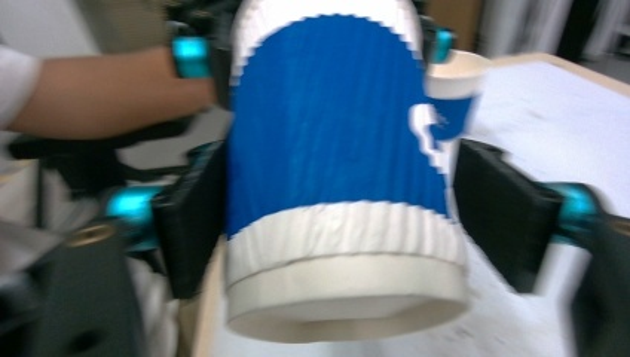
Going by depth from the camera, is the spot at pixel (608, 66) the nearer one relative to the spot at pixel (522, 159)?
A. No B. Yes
A.
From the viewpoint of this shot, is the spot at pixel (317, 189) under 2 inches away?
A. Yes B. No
B.
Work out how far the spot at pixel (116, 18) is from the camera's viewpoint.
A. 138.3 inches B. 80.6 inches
B.
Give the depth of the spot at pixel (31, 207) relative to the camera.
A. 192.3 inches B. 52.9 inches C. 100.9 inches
B.
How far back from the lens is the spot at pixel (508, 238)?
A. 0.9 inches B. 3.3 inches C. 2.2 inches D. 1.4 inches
B.
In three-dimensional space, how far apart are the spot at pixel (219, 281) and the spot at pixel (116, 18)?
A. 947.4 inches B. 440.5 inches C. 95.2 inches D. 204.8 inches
C.
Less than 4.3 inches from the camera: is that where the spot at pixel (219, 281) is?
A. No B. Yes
A.
